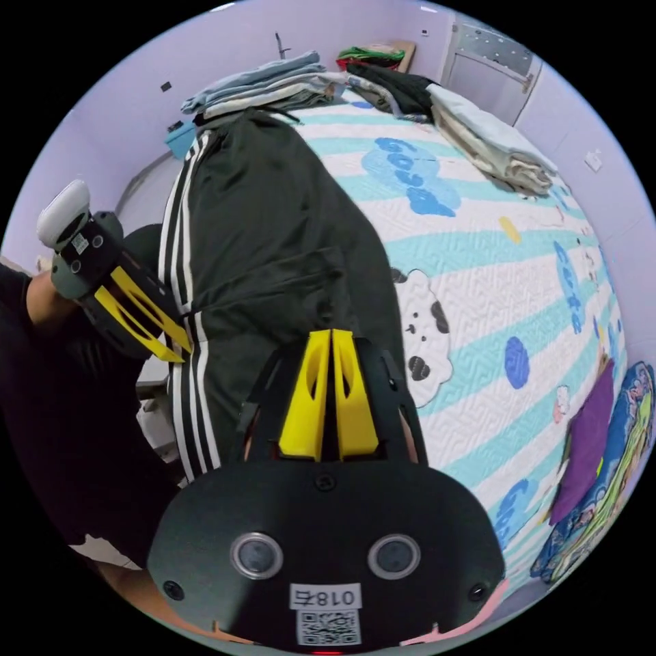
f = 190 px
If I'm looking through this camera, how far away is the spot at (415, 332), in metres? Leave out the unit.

0.195

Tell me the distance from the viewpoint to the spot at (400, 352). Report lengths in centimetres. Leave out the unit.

18.1

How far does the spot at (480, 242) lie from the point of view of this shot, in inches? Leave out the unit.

8.3

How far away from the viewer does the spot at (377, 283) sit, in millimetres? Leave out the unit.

184

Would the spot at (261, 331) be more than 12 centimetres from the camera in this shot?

yes

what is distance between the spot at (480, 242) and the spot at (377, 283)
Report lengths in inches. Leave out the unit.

7.7

